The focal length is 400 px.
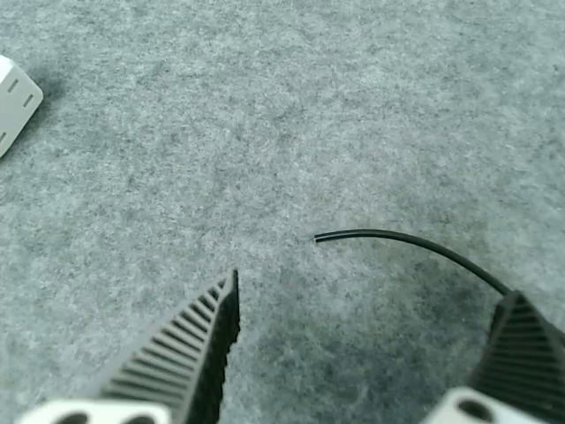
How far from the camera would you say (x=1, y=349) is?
0.154 meters

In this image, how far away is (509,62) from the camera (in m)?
0.217

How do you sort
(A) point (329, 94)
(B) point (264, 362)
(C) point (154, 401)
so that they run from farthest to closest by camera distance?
(A) point (329, 94)
(B) point (264, 362)
(C) point (154, 401)

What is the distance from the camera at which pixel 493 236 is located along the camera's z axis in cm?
17.6

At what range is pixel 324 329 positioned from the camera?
0.159 meters

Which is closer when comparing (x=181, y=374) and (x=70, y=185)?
(x=181, y=374)

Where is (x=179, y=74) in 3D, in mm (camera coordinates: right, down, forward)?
(-53, -73, 210)

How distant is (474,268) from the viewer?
16.9 centimetres

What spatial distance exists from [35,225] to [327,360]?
5.41 inches

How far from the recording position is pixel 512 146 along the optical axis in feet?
0.639

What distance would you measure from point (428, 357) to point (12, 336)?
0.535 feet

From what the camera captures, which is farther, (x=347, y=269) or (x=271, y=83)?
(x=271, y=83)

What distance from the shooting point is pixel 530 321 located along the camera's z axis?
0.093 meters

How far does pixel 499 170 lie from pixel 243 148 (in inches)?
4.81

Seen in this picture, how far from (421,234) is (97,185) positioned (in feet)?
0.487

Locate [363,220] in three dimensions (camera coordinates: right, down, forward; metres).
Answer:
(0.037, 0.003, 0.178)

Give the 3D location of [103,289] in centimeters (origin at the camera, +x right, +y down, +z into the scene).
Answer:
(-7.3, 3.1, 16.5)

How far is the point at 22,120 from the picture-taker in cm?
19.0

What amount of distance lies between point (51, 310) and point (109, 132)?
0.283 ft

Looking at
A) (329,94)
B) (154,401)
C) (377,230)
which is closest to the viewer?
(154,401)

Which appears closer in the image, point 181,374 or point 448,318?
point 181,374

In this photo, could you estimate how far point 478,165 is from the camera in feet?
0.624

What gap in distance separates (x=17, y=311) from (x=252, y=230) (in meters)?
0.100
